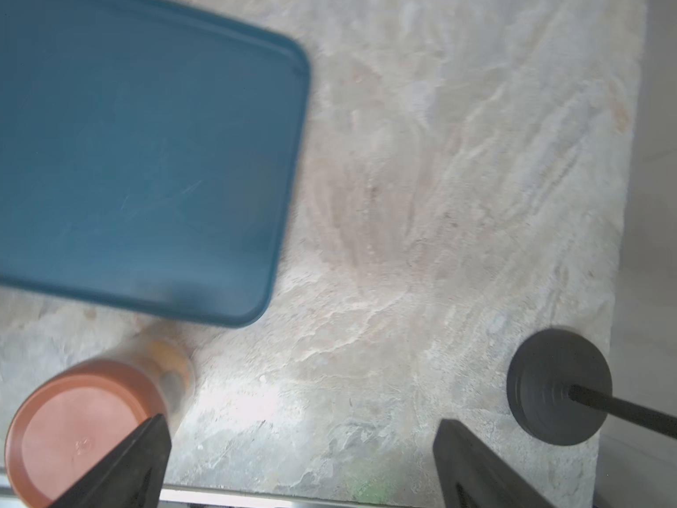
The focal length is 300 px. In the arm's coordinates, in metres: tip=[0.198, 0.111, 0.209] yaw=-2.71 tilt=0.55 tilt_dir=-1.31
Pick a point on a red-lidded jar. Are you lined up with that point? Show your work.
Red-lidded jar: pixel (73, 427)
Going straight down, the gripper lands at: (281, 333)
Error right in the picture ≈ -0.121 m
Error up in the picture ≈ -0.031 m
Picture right, in the arm's axes = (cos(yaw), sin(yaw)) = (cos(-2.71), sin(-2.71)) = (-0.908, -0.418)
Picture up, in the arm's axes = (-sin(yaw), cos(yaw)) = (0.418, -0.908)
Move = error right × picture right + error up × picture up = -0.121 × (-0.908, -0.418) + (-0.031) × (0.418, -0.908) = (0.097, 0.079) m
New position = tip + move = (0.198, 0.111) + (0.097, 0.079) = (0.295, 0.190) m
Distance to move = √(0.097² + 0.079²) = 0.125 m
Lined up (within 0.02 m)? 0.125 ≥ 0.02, so no
